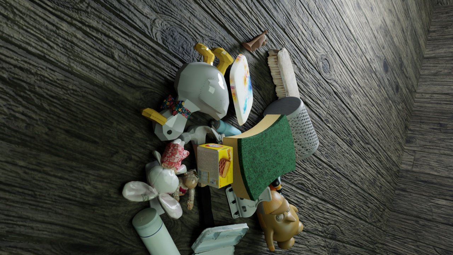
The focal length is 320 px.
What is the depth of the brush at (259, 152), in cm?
100.8
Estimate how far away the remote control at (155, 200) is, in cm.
84.4
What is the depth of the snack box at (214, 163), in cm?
89.0
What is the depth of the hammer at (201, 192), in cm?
94.8
